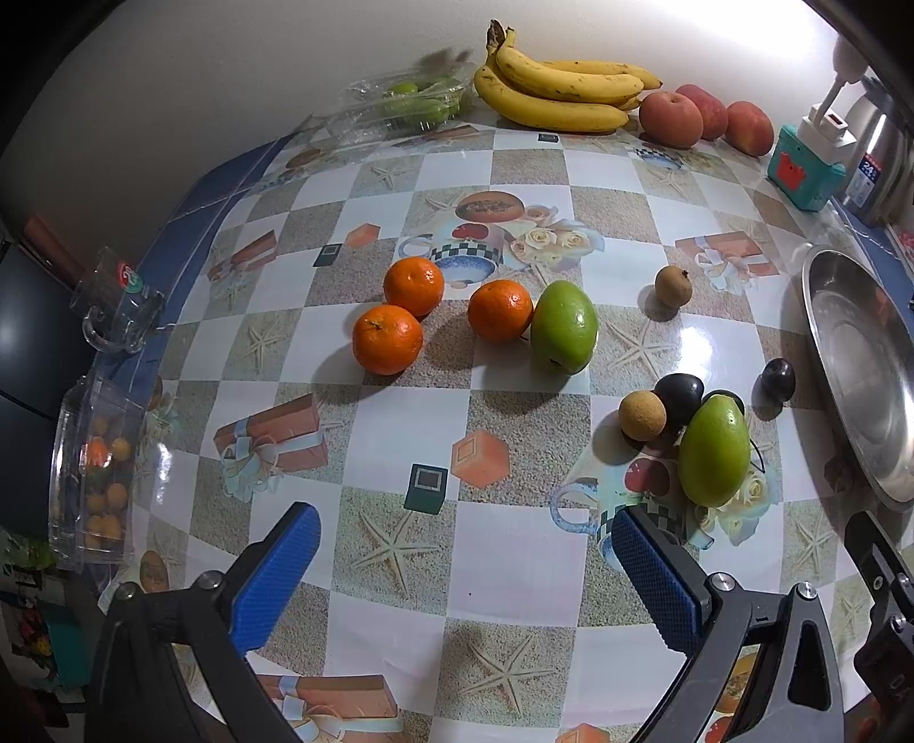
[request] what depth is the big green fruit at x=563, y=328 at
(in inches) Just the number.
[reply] 6.3
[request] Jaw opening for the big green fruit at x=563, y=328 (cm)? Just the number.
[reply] 3.3
